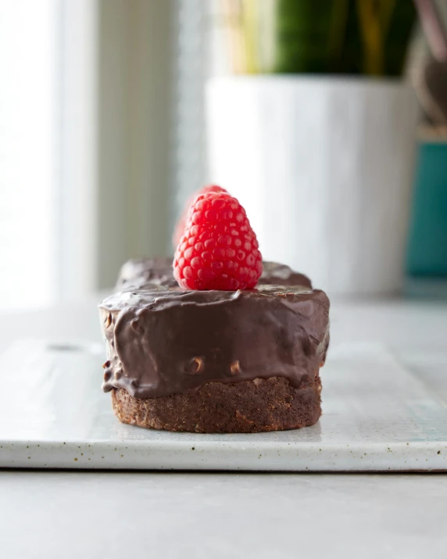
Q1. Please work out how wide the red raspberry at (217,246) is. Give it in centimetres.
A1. 2.0 centimetres

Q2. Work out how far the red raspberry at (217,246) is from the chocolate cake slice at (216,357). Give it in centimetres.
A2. 2.8 centimetres

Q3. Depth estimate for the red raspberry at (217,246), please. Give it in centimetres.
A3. 33.5 centimetres

